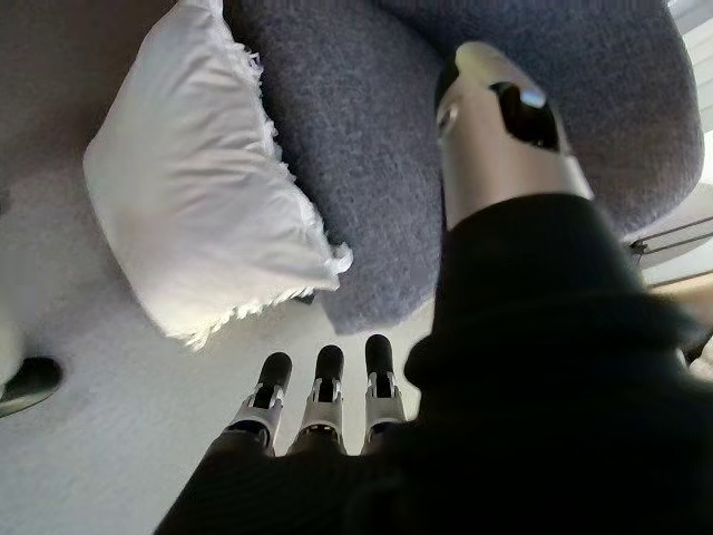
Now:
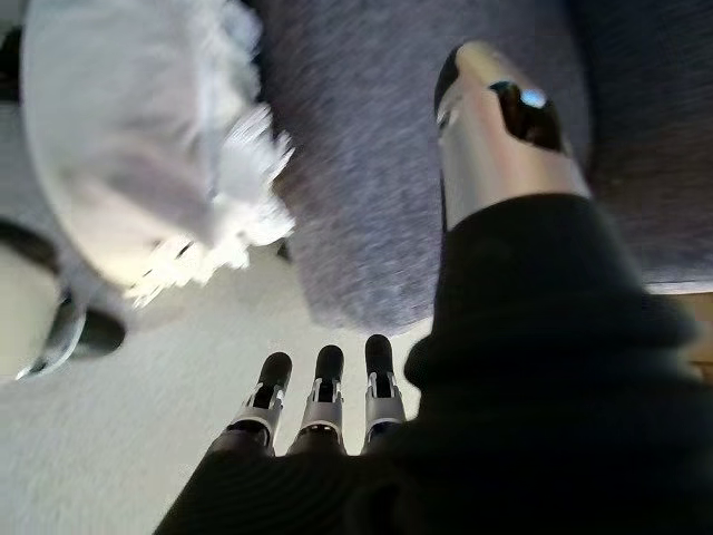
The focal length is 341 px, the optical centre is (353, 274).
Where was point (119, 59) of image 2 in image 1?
[218, 205]
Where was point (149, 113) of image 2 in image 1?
[242, 232]
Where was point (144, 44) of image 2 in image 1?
[233, 194]
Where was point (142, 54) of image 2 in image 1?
[232, 200]
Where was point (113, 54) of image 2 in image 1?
[213, 202]
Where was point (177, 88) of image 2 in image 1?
[257, 216]
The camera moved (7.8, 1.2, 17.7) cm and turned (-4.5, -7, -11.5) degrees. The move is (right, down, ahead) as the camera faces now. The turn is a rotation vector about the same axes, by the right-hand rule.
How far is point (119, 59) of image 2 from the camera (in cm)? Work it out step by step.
Match in image 1: (218, 205)
Lens distortion: small
With the camera's turn undone = (218, 205) rotated by (4.5, 7, 11.5) degrees = (280, 159)
Disparity in x = 280 - 119 = 161 px
Pixels from centre = 280 - 353 = -73 px
Depth = (focal length * move right - pixels from centre * move ahead) / disparity = (341 * 7.8 - (-73) * 17.7) / 161 = (2659.8 - (-1292.1)) / 161 = 3951.9 / 161 = 24.5 cm
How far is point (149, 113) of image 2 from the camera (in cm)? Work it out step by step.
Match in image 1: (242, 232)
Lens distortion: small
With the camera's turn undone = (242, 232) rotated by (4.5, 7, 11.5) degrees = (298, 189)
Disparity in x = 298 - 149 = 149 px
Pixels from centre = 298 - 353 = -55 px
Depth = (focal length * move right - pixels from centre * move ahead) / disparity = (341 * 7.8 - (-55) * 17.7) / 149 = (2659.8 - (-973.5)) / 149 = 3633.3 / 149 = 24.4 cm
